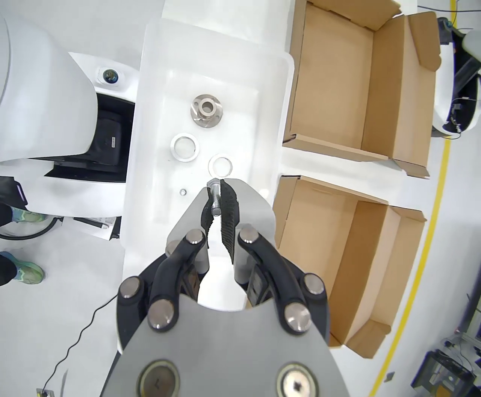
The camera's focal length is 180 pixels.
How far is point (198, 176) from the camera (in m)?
0.33
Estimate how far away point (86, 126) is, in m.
0.33
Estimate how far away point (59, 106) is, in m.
0.25
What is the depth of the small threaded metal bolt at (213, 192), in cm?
13.0
